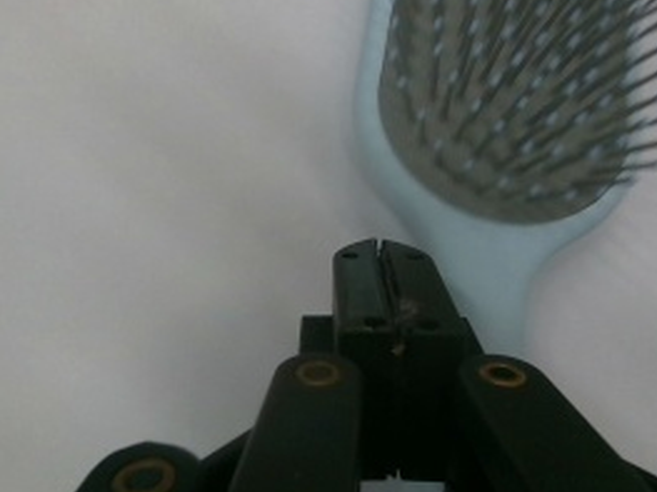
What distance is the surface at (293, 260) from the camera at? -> ~13.8 cm.
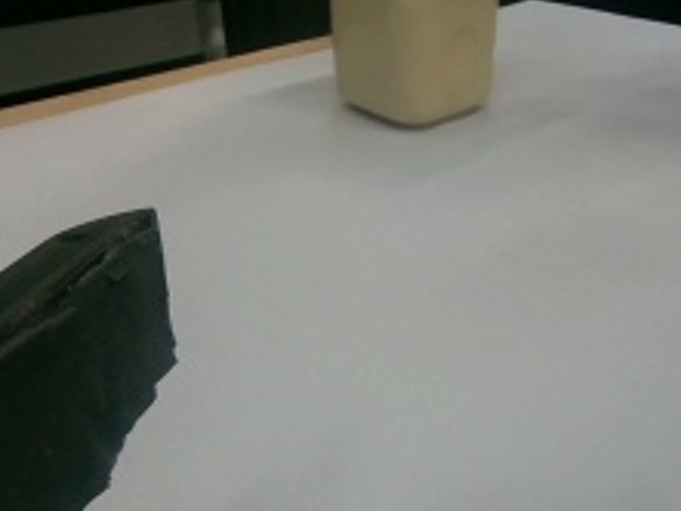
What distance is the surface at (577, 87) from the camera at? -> ~45.7 cm.
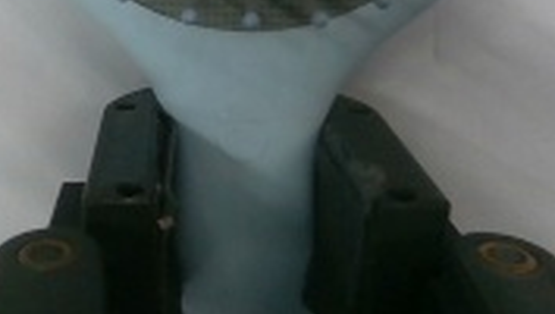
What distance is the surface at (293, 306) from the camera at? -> ~9.5 cm.
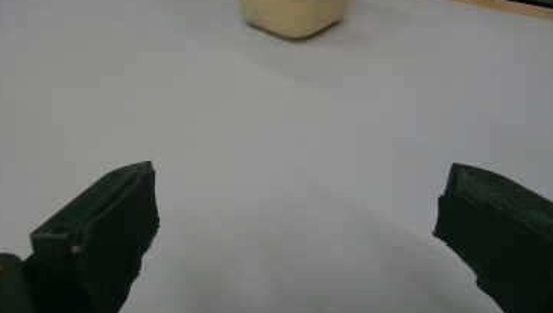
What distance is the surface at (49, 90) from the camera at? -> ~24.2 cm.
